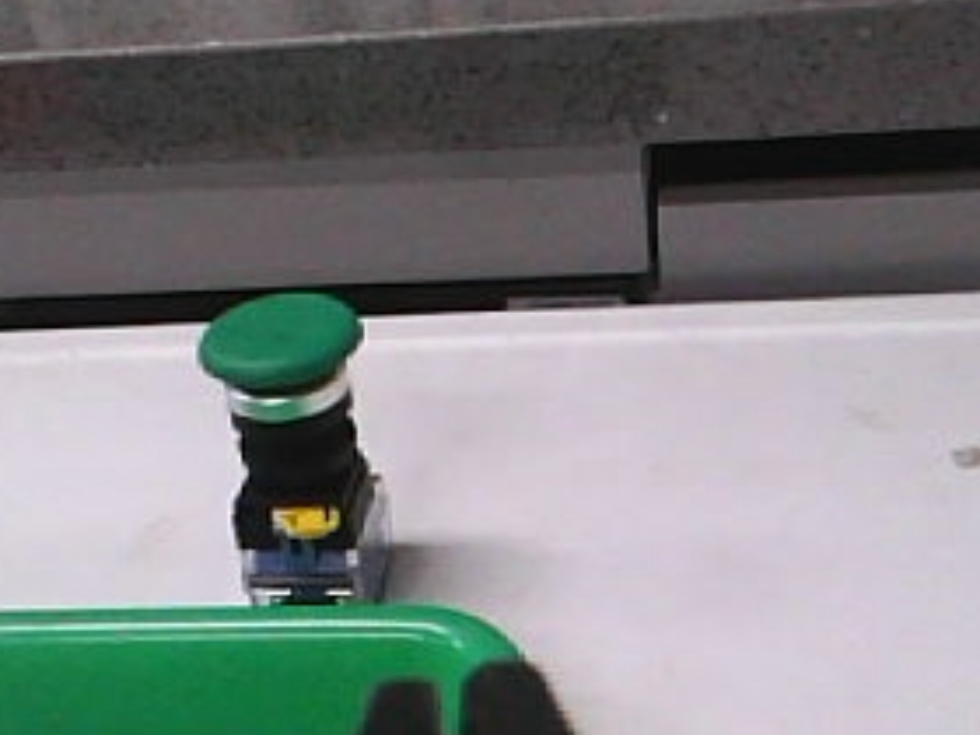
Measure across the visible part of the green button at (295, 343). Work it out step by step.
Actual span ~ 3.6 cm
Opposite edges: (204, 343), (358, 343)
Apparent span = 358 - 204 = 154 px
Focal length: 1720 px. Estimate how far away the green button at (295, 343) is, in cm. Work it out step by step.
Distance from the camera = focal length * actual span / apparent span = 1720 * 3.6 / 154 = 40.2 cm
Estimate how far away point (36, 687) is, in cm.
39.3
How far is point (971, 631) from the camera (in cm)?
39.7
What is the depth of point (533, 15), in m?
0.519
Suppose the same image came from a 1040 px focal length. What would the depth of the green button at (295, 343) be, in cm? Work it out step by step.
Distance from the camera = focal length * actual span / apparent span = 1040 * 3.6 / 154 = 24.3 cm
